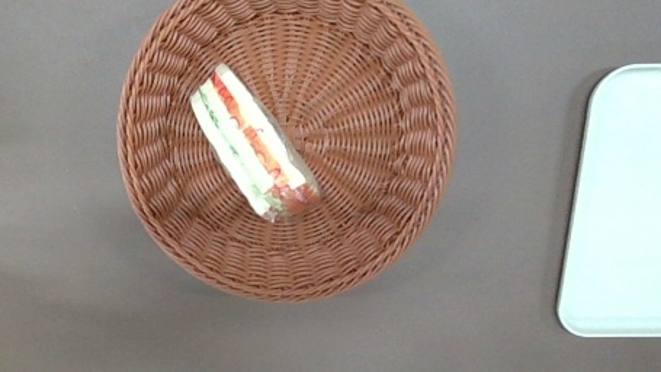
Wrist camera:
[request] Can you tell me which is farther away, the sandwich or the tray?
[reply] the tray
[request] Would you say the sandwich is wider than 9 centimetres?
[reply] no
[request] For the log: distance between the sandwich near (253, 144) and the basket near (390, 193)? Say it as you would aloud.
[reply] sixteen centimetres
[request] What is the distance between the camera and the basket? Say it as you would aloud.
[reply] fifty-three centimetres
